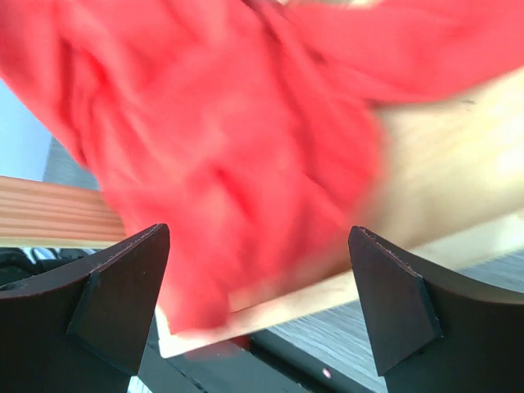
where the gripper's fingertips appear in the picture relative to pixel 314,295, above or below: above
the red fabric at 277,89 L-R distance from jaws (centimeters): 1.2 to the right
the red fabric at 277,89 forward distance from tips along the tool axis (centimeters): 13.0
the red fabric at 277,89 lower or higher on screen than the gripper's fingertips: higher
